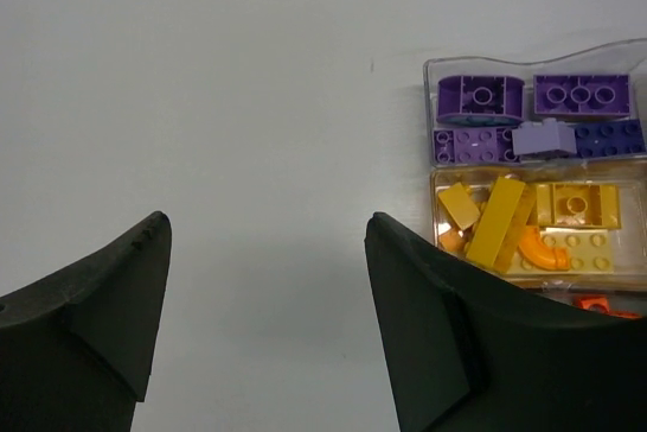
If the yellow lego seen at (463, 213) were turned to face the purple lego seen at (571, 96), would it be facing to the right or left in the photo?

Right

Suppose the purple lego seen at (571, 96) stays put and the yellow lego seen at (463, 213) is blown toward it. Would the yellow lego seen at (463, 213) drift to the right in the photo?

Yes

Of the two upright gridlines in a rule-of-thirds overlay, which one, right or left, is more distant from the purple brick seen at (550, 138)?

Left

